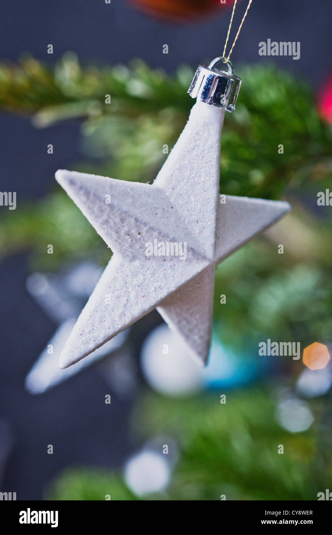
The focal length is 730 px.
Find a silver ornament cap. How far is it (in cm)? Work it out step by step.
Pixel: (216, 84)
Edges: (198, 66), (234, 108)
Apparent size = √((234 − 198)² + (108 − 66)²) = 55 px
Actual size ≈ 1.3 cm
Depth = focal length × actual size / apparent size = 730 × 1.3 / 55 = 17.3 cm
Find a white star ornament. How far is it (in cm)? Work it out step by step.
Pixel: (164, 241)
Edges: (66, 367), (224, 108)
Apparent size = √((224 − 66)² + (367 − 108)²) = 303 px
Actual size ≈ 7.1 cm
Depth = focal length × actual size / apparent size = 730 × 7.1 / 303 = 17.1 cm
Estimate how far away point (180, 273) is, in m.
0.17
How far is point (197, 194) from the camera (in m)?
0.17
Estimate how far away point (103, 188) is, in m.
0.16
